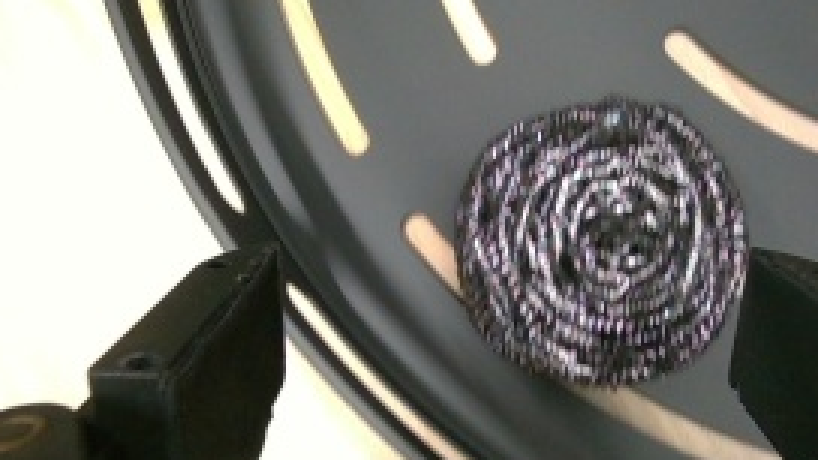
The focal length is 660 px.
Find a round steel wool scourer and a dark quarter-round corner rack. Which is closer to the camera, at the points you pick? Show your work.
Round steel wool scourer: pixel (602, 220), depth: about 12.4 cm
Dark quarter-round corner rack: pixel (407, 10), depth: about 17.2 cm
Depths: 12.4 < 17.2
Closer: round steel wool scourer
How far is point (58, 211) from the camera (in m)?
0.177
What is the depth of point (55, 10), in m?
0.180
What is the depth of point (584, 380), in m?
0.129
